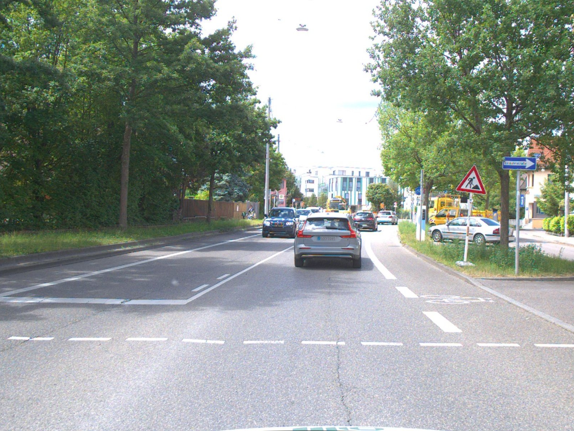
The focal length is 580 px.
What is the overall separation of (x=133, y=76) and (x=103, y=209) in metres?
10.1

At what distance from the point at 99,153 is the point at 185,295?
21.7 meters

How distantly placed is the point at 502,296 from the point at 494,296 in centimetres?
15

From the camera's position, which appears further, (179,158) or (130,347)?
(179,158)

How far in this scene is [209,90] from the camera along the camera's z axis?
25.5 meters

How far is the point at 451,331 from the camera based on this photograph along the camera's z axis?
298 inches

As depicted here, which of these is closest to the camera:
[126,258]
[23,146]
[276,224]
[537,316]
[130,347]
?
[130,347]

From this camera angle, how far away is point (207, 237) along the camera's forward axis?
3011cm

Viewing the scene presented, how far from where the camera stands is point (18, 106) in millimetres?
22904

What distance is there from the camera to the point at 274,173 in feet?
218

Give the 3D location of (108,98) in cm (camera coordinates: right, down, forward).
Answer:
(-776, -487, 2552)

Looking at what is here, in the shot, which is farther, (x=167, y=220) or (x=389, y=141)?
(x=389, y=141)

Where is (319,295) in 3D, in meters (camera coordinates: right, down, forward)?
(0.60, 1.41, 10.71)

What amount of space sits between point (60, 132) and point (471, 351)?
22.5 metres

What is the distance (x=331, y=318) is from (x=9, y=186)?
64.8 ft

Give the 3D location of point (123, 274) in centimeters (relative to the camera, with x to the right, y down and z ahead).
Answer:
(-383, 133, 1378)

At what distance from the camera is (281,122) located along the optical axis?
36.7 metres

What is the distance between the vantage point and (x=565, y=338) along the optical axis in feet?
23.5

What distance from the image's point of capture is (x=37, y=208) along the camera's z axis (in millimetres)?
25397

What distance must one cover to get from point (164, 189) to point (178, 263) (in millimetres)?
20136

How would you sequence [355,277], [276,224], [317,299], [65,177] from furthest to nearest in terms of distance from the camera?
[276,224] → [65,177] → [355,277] → [317,299]

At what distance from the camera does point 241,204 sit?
183 ft

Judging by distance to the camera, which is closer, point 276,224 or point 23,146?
point 23,146
